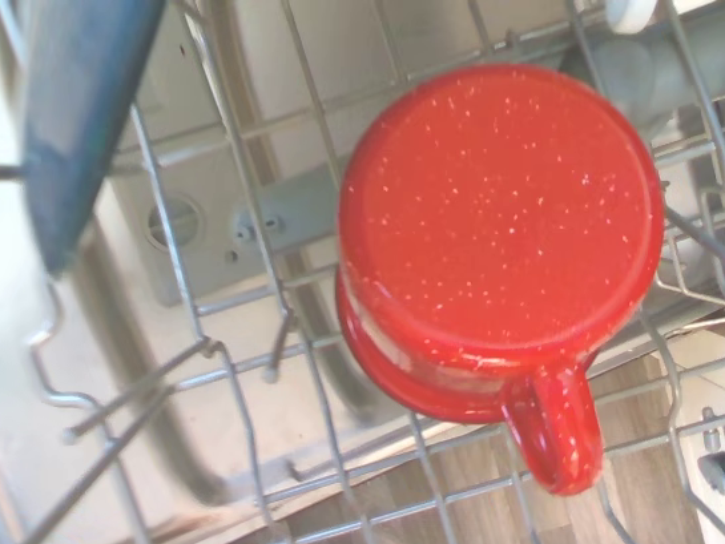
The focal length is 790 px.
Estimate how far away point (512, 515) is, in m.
1.019
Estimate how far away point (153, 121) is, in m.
0.489
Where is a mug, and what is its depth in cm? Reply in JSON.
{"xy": [499, 226], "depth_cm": 19.5}
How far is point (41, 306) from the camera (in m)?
0.488
